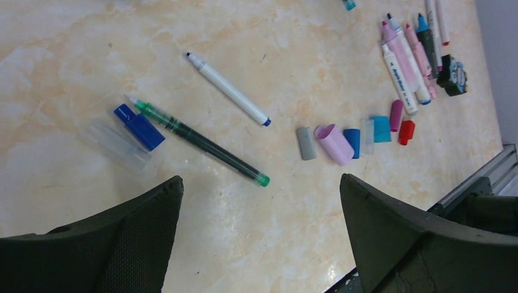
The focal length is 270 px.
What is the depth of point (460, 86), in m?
0.431
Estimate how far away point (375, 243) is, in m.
0.103
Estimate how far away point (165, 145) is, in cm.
18.5
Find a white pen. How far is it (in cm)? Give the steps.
Position in the image: (206, 69)
Edges: (187, 53), (269, 124)
Apparent size = √((269 - 187)² + (124 - 53)²) = 108 px
Actual size ≈ 8.7 cm
Distance = focal length × actual size / apparent size = 270 × 8.7 / 108 = 21.8 cm
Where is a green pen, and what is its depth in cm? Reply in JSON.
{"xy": [173, 125], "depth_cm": 18.2}
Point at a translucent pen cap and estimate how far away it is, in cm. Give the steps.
Position in the image: (117, 148)
Edges: (109, 157), (122, 134)
Apparent size = √((122 - 109)² + (157 - 134)²) = 26 px
Actual size ≈ 1.6 cm
Distance = focal length × actual size / apparent size = 270 × 1.6 / 26 = 16.6 cm
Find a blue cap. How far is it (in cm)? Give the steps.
Position in the image: (139, 125)
Edges: (120, 105), (157, 145)
Apparent size = √((157 - 120)² + (145 - 105)²) = 54 px
Actual size ≈ 3.4 cm
Distance = focal length × actual size / apparent size = 270 × 3.4 / 54 = 17.0 cm
